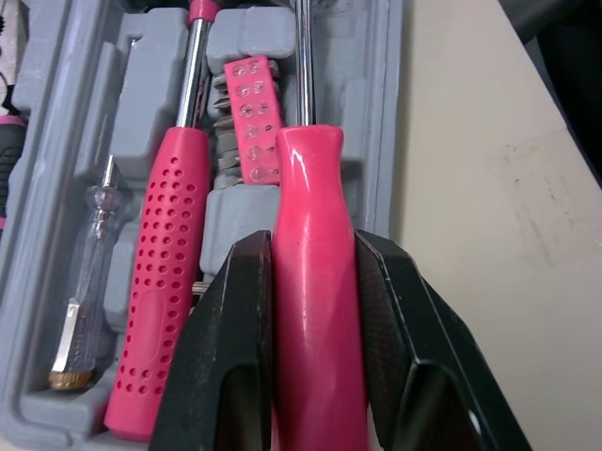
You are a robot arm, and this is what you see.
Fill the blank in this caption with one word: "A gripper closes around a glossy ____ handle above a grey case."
Pink

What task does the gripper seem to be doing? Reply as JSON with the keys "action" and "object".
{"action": "grasping", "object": "glossy handled tool"}

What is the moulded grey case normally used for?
Storing and organising tools

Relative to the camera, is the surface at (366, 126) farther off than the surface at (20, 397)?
Yes

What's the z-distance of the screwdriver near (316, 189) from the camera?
Approx. 0.090 m

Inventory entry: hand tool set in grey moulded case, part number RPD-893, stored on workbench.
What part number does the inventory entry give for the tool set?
RPD-893

